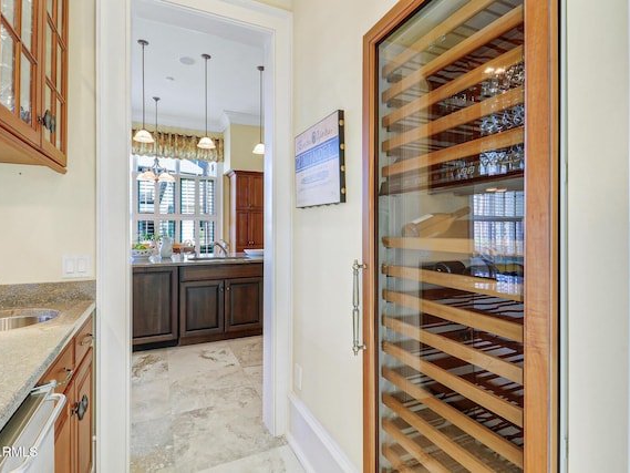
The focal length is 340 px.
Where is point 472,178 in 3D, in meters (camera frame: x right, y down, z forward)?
(0.45, -0.17, 0.98)

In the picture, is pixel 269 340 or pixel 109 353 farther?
pixel 269 340

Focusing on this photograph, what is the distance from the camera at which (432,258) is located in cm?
113

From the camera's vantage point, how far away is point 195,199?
24.0ft

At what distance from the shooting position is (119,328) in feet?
5.83

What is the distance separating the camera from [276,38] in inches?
86.0

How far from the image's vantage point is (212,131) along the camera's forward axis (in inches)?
280

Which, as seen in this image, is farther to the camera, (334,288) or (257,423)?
(257,423)

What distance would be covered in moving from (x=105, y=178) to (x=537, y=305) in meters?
1.94

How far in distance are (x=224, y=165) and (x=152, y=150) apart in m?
1.45

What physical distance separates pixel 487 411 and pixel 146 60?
17.4 ft

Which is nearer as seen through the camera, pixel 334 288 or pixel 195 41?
pixel 334 288

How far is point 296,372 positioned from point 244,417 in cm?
64

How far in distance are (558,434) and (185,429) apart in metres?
2.24

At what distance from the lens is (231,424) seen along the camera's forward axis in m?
2.31

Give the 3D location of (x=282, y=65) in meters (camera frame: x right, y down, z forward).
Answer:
(-0.21, -1.12, 2.19)

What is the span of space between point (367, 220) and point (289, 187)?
0.93m

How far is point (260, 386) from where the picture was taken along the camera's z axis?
292cm

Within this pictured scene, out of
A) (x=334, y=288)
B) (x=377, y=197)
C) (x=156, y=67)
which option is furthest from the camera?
(x=156, y=67)

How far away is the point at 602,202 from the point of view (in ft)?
2.11

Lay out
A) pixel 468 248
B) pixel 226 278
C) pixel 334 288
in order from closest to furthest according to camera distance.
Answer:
pixel 468 248
pixel 334 288
pixel 226 278

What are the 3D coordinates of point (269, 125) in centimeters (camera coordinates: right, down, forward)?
(-31, -75, 225)

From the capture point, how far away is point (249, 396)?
2.73m
